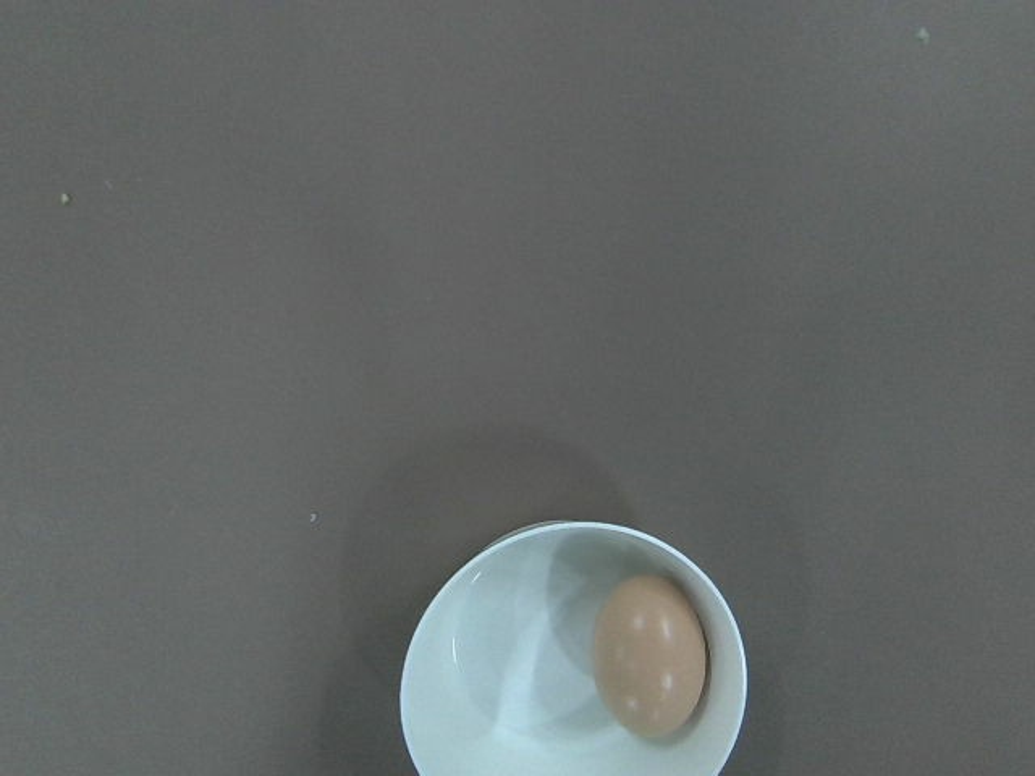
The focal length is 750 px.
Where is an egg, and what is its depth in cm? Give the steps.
Position in the image: (649, 637)
Endpoints: (650, 576), (650, 736)
Span in pixels = 736 − 576 = 160 px
True span ≈ 5.7 cm
Depth = focal length × true span / span in pixels = 750 × 5.7 / 160 = 26.7 cm
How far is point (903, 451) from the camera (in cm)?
30.9
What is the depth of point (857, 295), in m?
0.301
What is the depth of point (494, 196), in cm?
28.7
